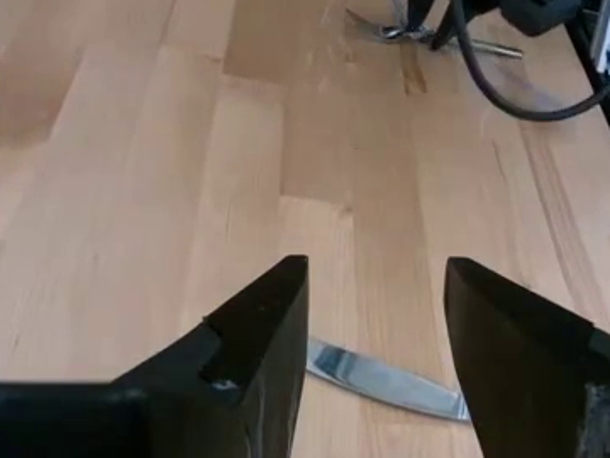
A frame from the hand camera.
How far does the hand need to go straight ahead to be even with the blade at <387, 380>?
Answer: 13 centimeters
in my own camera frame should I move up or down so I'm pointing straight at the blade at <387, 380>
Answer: down
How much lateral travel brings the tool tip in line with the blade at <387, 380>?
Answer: right by 3 centimeters
